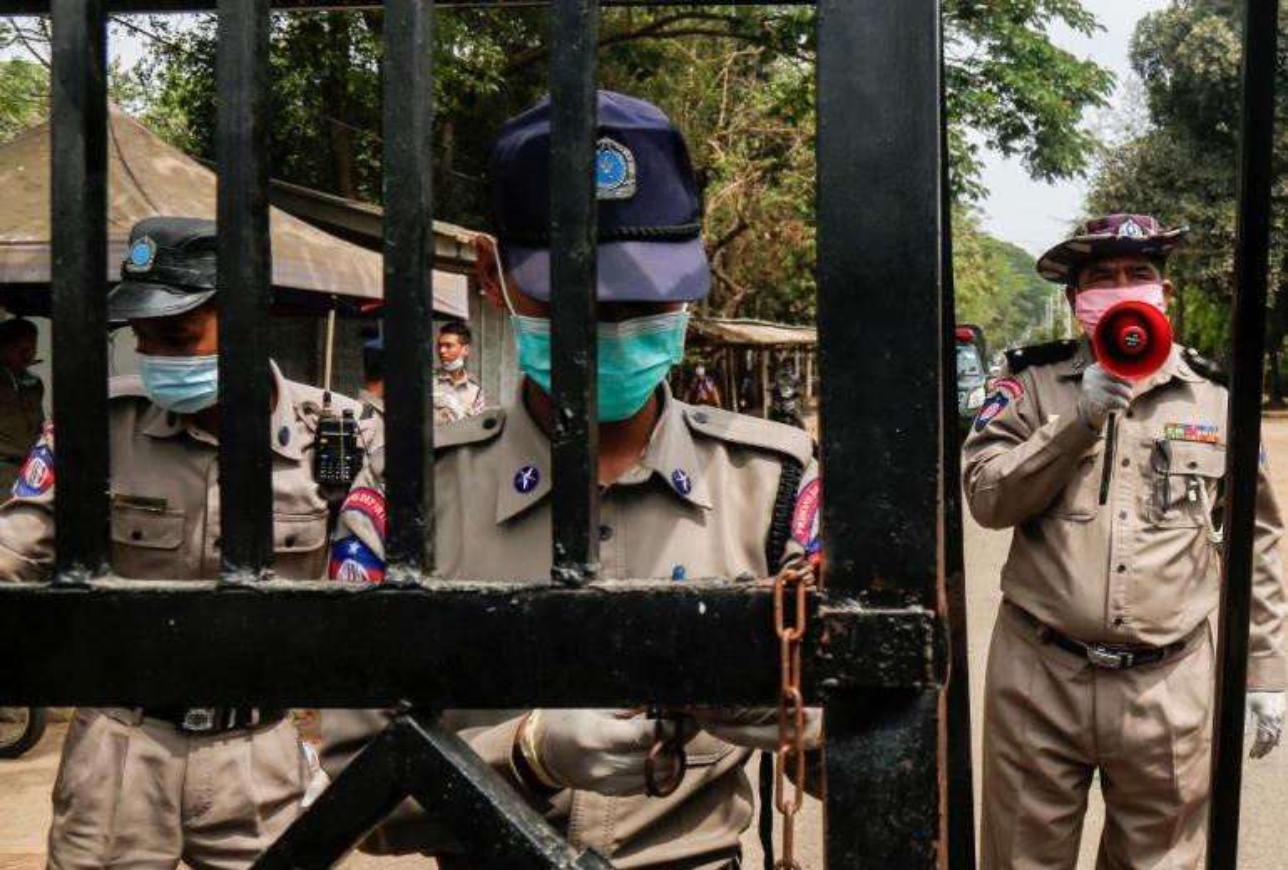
(1) Is the blue surgical face mask @ x=618, y=355 nearer the camera than the rusty chain on gate, or is it the reverse?
Solution: rusty chain on gate
(2) Is the maroon wide-brim hat @ x=1108, y=243 nearer the camera than the blue peaked cap @ x=624, y=203, or is it the reverse?
Solution: blue peaked cap
(3) Is the man wearing brimmed hat @ x=644, y=501 nearer the camera than point x=278, y=639, or is it the reverse?
Solution: point x=278, y=639
(4) Could you check if point x=681, y=631 is closer to the camera than 3m? Yes or no?
Solution: yes
(5) I'd like the distance from the camera to point x=731, y=599. (Unit: metres)
Solution: 1.49
(6) Please estimate how far the maroon wide-brim hat @ x=1108, y=243 lies from the rusty chain on gate @ x=788, y=703. (Unit: metres)
Solution: 2.09
(7) Determine the distance from the blue surgical face mask @ x=618, y=355 to the man wearing brimmed hat @ x=644, y=501. (Unit: metres)
Solution: 0.24
